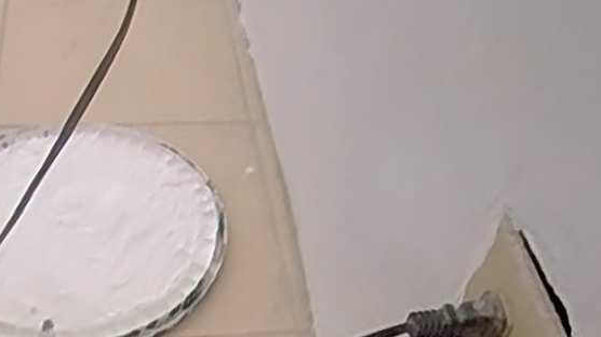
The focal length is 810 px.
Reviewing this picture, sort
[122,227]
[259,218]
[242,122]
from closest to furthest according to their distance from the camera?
[122,227] → [259,218] → [242,122]

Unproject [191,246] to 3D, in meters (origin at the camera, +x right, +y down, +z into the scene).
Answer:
(-0.111, 0.080, 0.819)

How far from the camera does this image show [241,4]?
4.118 feet

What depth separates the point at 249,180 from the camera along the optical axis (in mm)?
943

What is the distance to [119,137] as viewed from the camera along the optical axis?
918 mm

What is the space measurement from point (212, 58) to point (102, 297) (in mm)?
485

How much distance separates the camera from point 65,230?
0.817 m

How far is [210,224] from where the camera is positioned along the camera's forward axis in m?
0.837

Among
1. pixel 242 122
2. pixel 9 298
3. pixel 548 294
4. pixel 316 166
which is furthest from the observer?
pixel 316 166

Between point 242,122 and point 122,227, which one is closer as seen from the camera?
point 122,227

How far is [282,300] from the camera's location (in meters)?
0.866

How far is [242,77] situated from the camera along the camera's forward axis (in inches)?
43.26

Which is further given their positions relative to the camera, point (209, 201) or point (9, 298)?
point (209, 201)

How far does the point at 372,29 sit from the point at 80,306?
0.411m

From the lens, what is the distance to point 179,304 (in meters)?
0.754

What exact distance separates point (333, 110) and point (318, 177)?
15.3cm

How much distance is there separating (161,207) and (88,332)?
0.637 ft

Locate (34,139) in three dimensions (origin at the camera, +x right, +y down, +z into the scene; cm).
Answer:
(-30.3, -3.3, 90.2)

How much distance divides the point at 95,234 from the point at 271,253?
0.197 m

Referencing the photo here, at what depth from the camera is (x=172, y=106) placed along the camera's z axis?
3.574 feet

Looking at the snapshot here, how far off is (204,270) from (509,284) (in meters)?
0.452

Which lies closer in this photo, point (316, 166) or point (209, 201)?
point (209, 201)

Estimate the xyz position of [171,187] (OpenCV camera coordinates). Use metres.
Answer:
(-0.143, 0.021, 0.890)
